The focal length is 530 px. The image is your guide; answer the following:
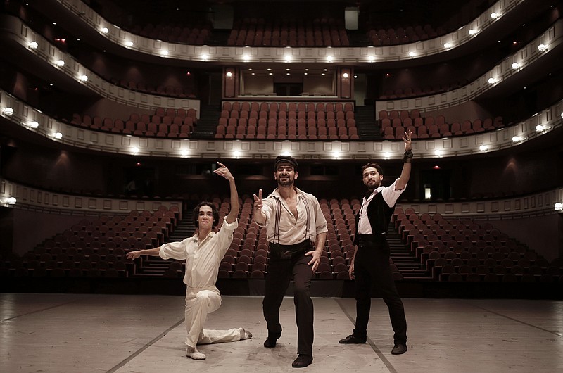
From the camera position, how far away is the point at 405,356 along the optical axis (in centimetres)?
428

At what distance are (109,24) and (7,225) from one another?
9548 millimetres

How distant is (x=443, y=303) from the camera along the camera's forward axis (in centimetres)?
990

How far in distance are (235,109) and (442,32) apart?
950 centimetres

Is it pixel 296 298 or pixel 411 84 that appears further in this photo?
pixel 411 84

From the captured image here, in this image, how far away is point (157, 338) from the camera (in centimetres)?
516

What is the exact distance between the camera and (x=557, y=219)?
14.6m

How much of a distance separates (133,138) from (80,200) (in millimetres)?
3069

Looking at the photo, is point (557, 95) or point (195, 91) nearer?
point (557, 95)

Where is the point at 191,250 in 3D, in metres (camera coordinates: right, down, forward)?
(-0.75, 0.54, 4.45)

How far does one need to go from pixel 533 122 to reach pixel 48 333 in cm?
1461

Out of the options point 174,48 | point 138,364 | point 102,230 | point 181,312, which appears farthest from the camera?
point 174,48

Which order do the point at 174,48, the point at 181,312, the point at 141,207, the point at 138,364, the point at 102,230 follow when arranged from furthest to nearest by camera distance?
the point at 174,48 > the point at 141,207 > the point at 102,230 > the point at 181,312 > the point at 138,364

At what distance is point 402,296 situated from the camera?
455 inches

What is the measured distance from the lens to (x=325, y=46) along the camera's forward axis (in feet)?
76.4

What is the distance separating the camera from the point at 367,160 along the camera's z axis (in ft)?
65.9

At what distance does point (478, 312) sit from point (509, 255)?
5608 millimetres

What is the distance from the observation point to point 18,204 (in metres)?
15.0

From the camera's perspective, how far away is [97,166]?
20.5 metres

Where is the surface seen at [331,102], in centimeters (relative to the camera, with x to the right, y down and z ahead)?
(218, -365, 2309)

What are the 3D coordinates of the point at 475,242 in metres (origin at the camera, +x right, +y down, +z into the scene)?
(5.07, 1.46, 13.93)

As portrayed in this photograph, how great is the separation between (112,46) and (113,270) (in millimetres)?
12497
